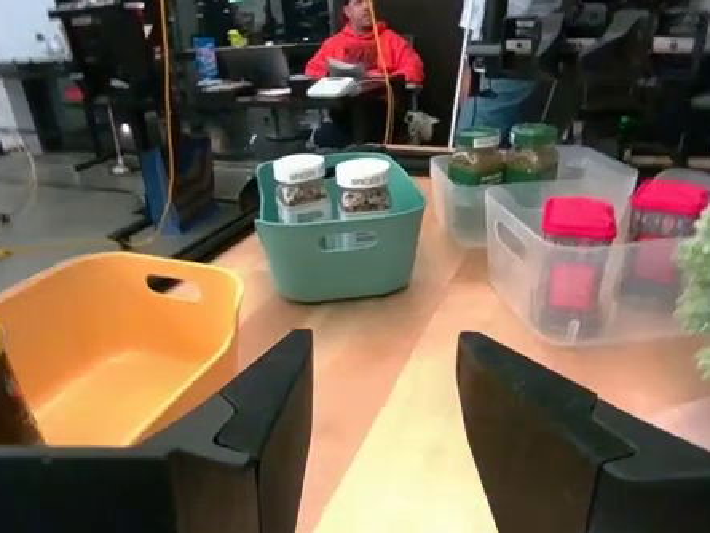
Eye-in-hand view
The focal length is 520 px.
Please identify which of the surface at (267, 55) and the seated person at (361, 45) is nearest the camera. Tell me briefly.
The surface at (267, 55), by the look of it.
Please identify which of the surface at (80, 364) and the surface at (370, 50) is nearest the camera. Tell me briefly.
The surface at (80, 364), by the look of it.
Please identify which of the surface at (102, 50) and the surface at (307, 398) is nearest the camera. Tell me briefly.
The surface at (307, 398), by the look of it.
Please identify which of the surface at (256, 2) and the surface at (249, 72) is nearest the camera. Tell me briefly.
The surface at (249, 72), by the look of it.
